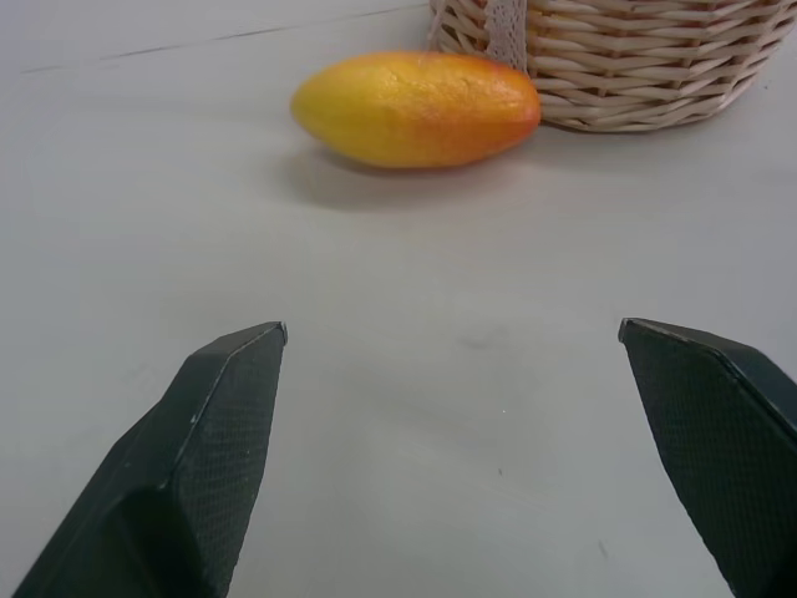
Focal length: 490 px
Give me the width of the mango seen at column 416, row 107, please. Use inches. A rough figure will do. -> 2
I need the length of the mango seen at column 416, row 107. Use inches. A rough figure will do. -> 4
